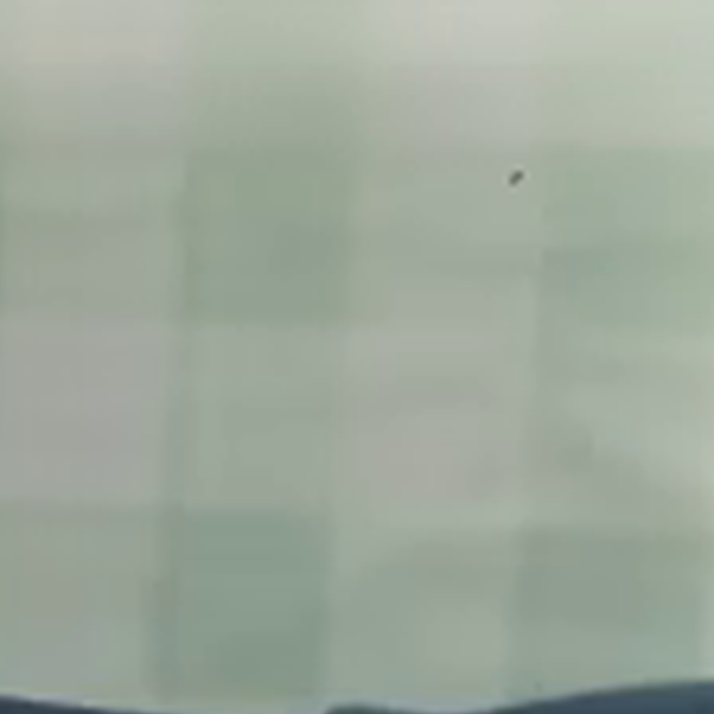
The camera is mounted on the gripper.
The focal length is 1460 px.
Q1. Estimate depth: pixel <653, 328>.
A1. 0.315 metres.

Q2. Estimate depth: pixel <219, 47>.
A2. 0.342 metres.

Q3. Estimate depth: pixel <532, 226>.
A3. 0.323 metres.

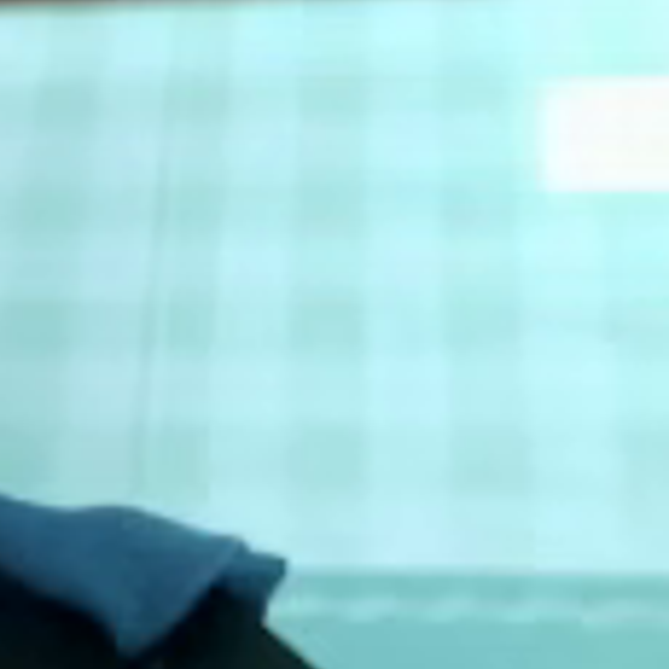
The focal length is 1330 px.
Q4. Estimate depth: pixel <264, 468>.
A4. 0.667 metres.

Q5. Estimate depth: pixel <421, 8>.
A5. 0.794 metres.

Q6. Estimate depth: pixel <55, 287>.
A6. 0.715 metres.

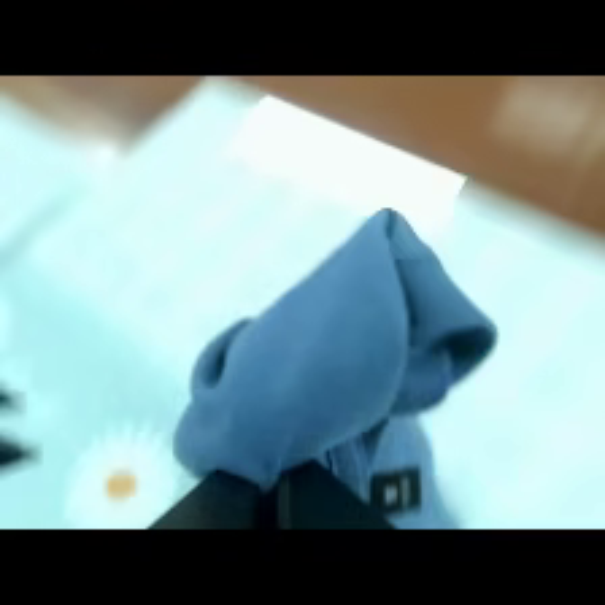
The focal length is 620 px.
Q7. Estimate depth: pixel <49, 409>.
A7. 0.670 metres.

Q8. Estimate depth: pixel <482, 201>.
A8. 0.639 metres.

Q9. Estimate depth: pixel <576, 392>.
A9. 0.526 metres.

